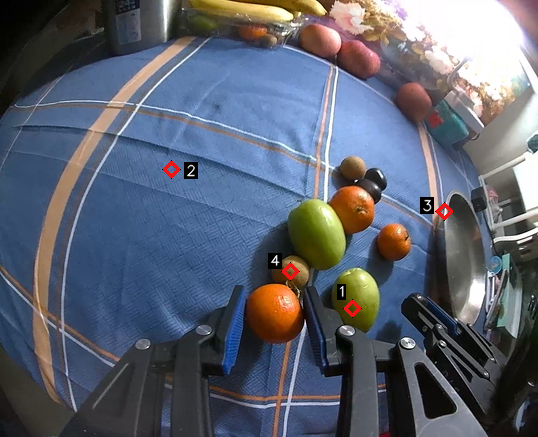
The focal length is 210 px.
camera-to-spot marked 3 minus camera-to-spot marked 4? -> 6.9 cm.
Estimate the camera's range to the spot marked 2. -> 14.2 cm.
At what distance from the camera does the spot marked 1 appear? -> 13.3 cm.
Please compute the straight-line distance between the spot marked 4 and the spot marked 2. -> 11.8 cm.
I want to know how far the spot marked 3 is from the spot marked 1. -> 20.1 cm.
